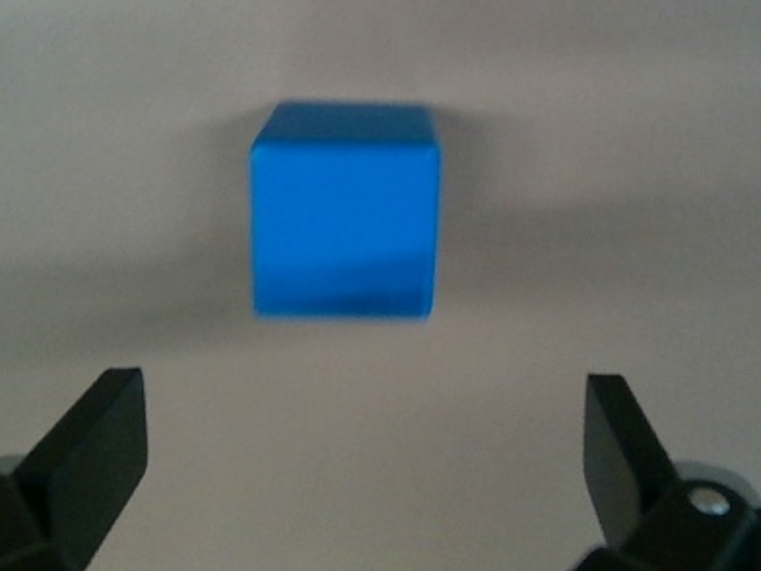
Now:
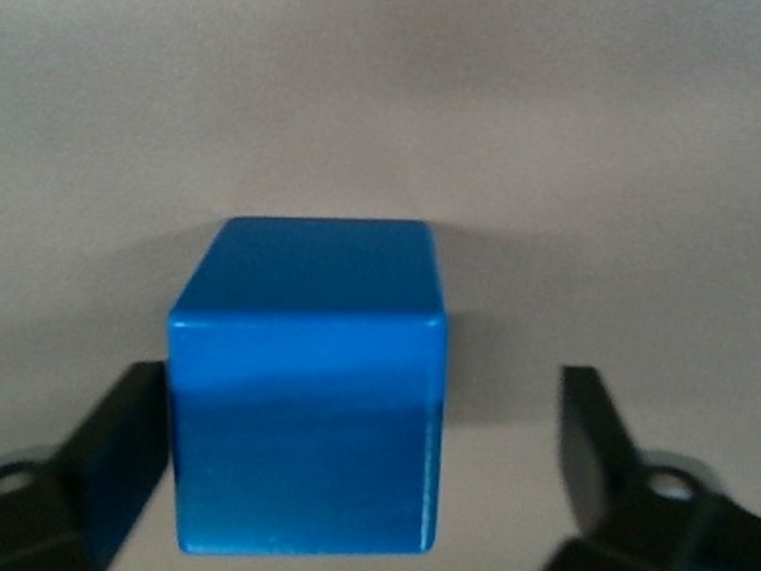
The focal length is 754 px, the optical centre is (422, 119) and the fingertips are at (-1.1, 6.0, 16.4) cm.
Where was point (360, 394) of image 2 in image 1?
[382, 201]
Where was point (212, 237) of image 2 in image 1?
[268, 113]
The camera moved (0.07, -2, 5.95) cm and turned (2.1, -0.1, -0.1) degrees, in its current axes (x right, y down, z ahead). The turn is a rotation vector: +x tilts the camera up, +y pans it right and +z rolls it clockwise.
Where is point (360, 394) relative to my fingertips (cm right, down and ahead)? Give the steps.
Match in image 1: (382, 201)
Lens distortion: small
Without the rotation = (382, 201) rotated by (-2.1, 0.1, 0.1) degrees = (383, 229)
Parallax in y = 229 - 394 = -165 px
Pixels from centre = 229 - 119 = 110 px
Depth = (focal length · move down - pixels from centre · move ahead) / parallax = (754 · (-2) - 110 · 5.95) / (-165) = (-1508 - 654.5) / (-165) = -2162.5 / (-165) = 13.1 cm
Right of the camera = (x - centre x) · depth / focal length = (360 - 422) · 13.1 / 754 = -1.1 cm
Down from the camera = (y - centre y) · depth / focal length = (394 - 119) · 13.1 / 754 = 4.8 cm
Offset = (right, down, depth) - fingertips = (-1.1, 4.8, 13.1) - (-1.1, 6.0, 16.4) = (0.0, -1.2, -3.3) cm
Between the fingers? maybe
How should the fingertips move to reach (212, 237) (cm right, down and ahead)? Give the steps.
Match in image 1: (268, 113)
Lens distortion: small
Without the rotation = (268, 113) rotated by (-2.1, 0.1, 0.1) degrees = (269, 140)
Parallax in y = 140 - 237 = -97 px
Pixels from centre = 140 - 119 = 21 px
Depth = (focal length · move down - pixels from centre · move ahead) / parallax = (754 · (-2) - 21 · 5.95) / (-97) = (-1508 - 124.95) / (-97) = -1632.95 / (-97) = 16.8 cm
Right of the camera = (x - centre x) · depth / focal length = (212 - 422) · 16.8 / 754 = -4.7 cm
Down from the camera = (y - centre y) · depth / focal length = (237 - 119) · 16.8 / 754 = 2.6 cm
Offset = (right, down, depth) - fingertips = (-4.7, 2.6, 16.8) - (-1.1, 6.0, 16.4) = (-3.6, -3.4, 0.4) cm
Between the fingers? no
